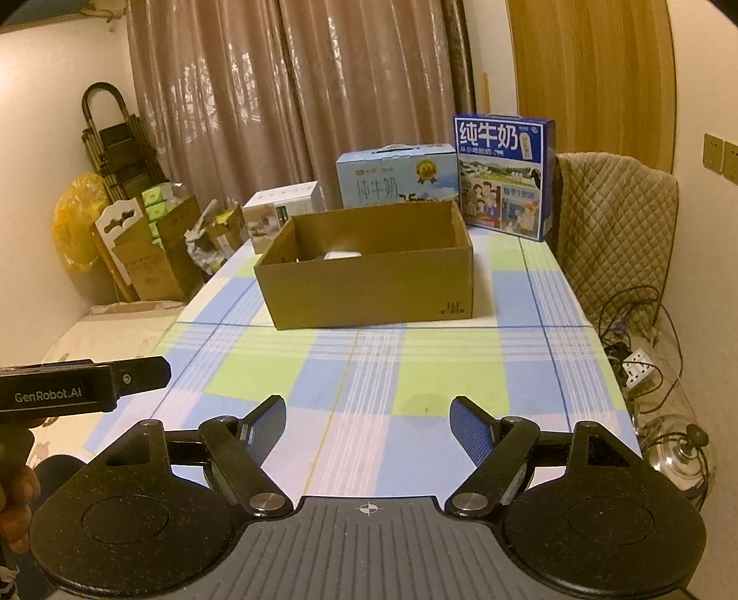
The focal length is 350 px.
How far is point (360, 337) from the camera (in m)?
0.546
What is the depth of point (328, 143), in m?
1.571
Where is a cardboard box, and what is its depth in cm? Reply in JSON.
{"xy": [413, 269], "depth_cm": 49.1}
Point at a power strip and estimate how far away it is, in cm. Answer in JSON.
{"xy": [639, 365], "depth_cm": 65.9}
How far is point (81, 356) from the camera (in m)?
1.105
